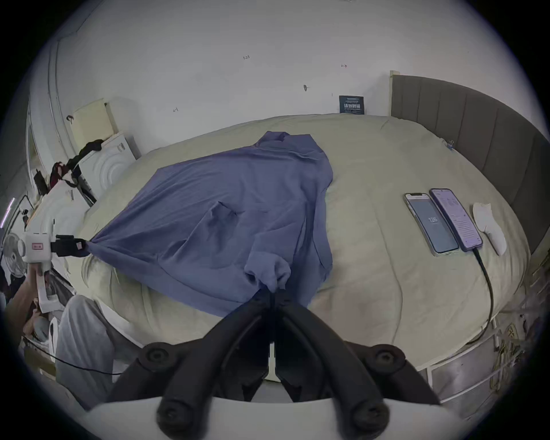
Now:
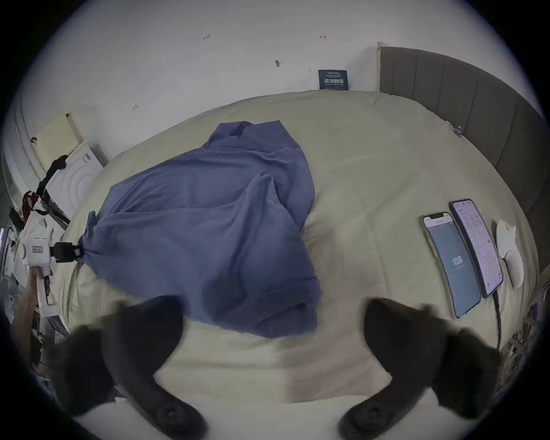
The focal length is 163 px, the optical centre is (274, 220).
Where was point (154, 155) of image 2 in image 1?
[202, 150]
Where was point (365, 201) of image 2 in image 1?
[366, 182]
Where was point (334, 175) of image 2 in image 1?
[346, 168]
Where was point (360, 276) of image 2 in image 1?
[362, 217]
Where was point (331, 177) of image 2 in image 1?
[344, 169]
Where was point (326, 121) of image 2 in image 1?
[344, 137]
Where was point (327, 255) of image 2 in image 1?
[341, 205]
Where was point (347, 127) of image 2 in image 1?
[358, 142]
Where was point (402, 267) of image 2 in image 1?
[390, 216]
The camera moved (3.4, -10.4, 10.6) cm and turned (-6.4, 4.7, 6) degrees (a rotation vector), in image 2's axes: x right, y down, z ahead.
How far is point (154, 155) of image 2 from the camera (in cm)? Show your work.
Match in image 1: (202, 150)
Lens distortion: too large to triangulate
Depth by eye ≈ 45.4 cm
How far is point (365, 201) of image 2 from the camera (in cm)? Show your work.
Match in image 1: (366, 182)
Lens distortion: too large to triangulate
Depth by eye ≈ 19.4 cm
